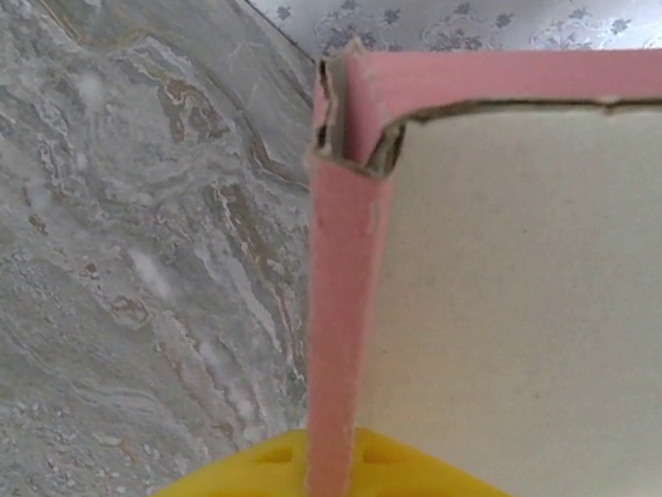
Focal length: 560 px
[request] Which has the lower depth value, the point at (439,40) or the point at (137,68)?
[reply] point at (137,68)
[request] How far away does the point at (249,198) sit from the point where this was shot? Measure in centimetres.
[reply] 38.2
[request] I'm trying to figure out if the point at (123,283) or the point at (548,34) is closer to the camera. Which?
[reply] point at (123,283)
